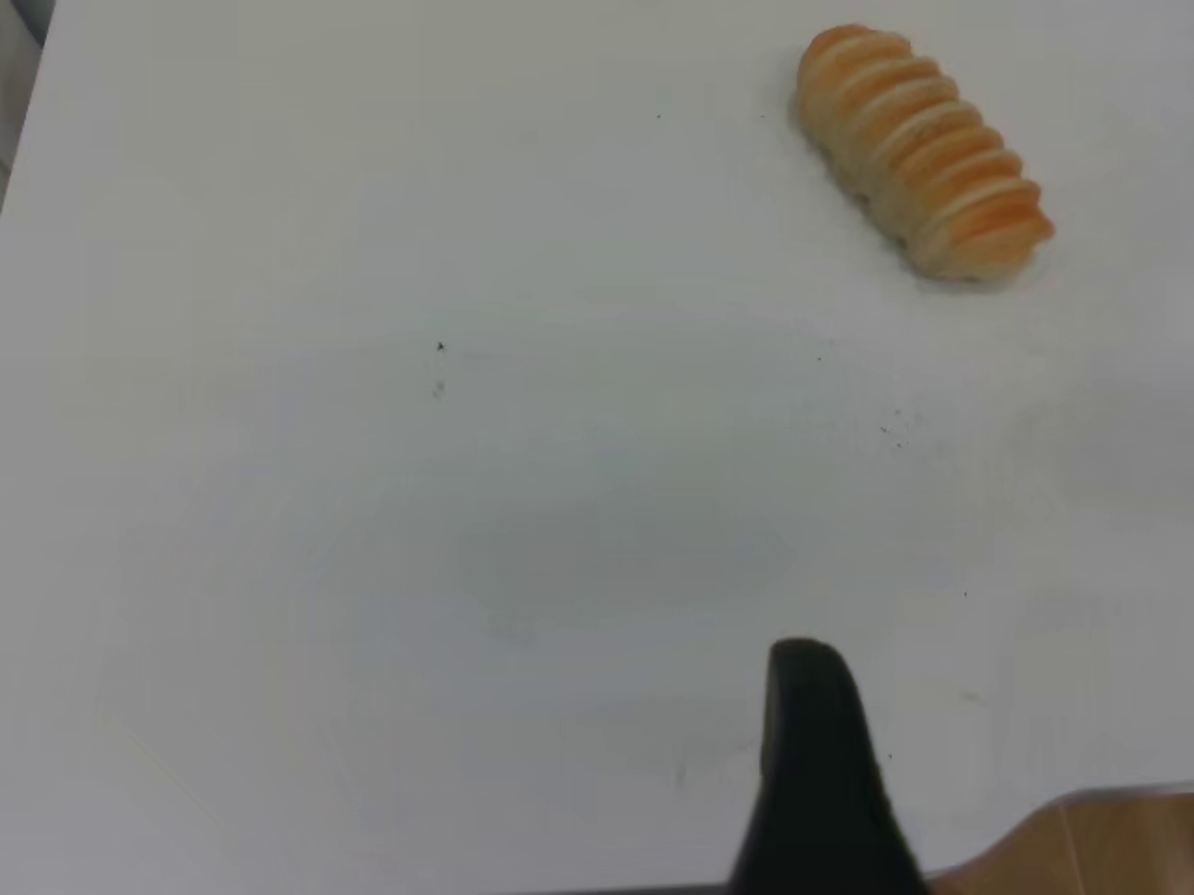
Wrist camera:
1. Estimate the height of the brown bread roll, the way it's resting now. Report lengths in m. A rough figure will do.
0.04
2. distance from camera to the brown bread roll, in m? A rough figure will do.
0.50
